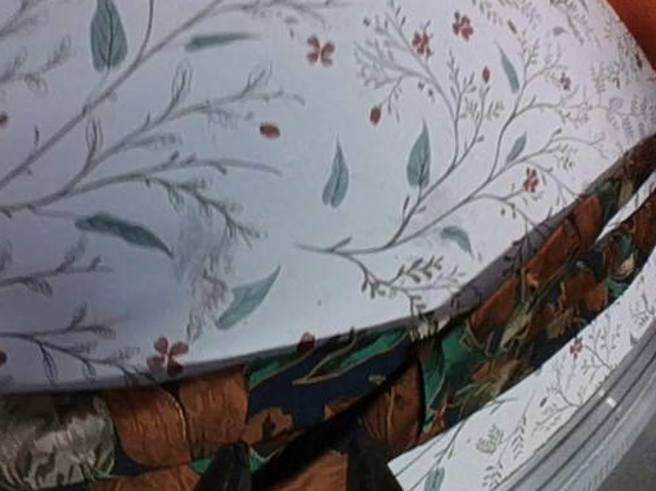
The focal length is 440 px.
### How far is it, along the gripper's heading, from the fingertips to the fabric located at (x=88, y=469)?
Around 18mm

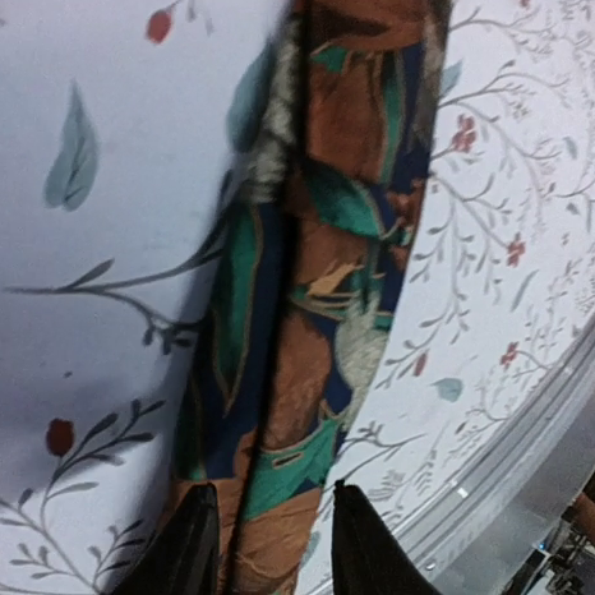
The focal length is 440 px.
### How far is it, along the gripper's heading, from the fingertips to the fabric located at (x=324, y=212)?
Around 34mm

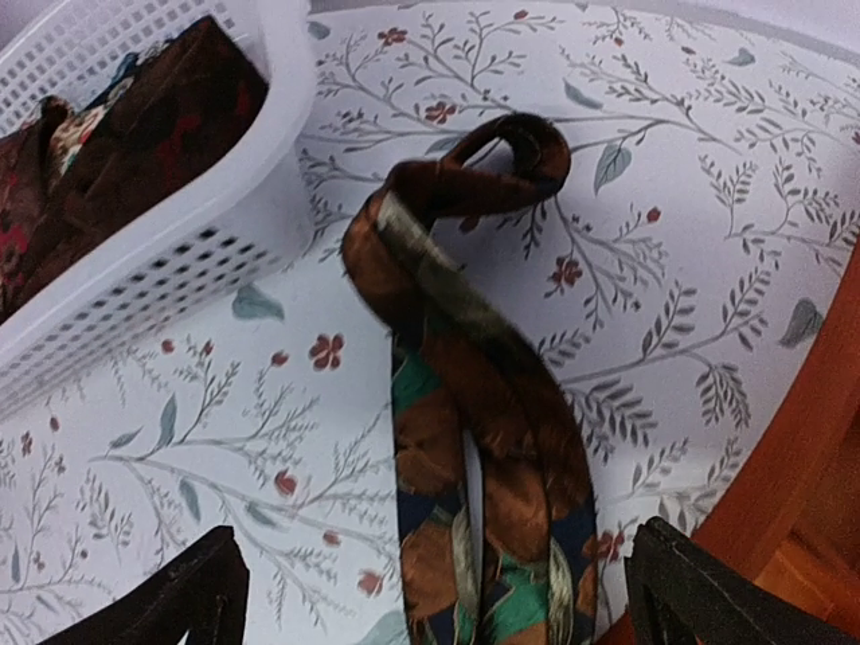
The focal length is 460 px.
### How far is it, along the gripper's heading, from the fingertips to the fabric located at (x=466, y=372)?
Around 68mm

